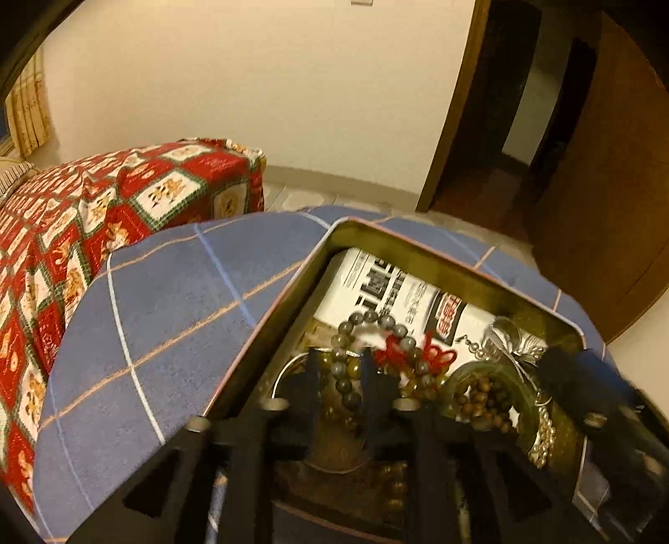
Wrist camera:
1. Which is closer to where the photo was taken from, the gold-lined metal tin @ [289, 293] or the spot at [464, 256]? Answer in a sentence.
The gold-lined metal tin @ [289, 293] sits closer.
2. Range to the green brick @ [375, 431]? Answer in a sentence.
I'd need a view that shows the green brick, and this one doesn't.
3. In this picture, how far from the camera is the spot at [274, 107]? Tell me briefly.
Roughly 97.3 cm from the viewpoint.
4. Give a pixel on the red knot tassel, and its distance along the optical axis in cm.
[435, 356], 13.5 cm
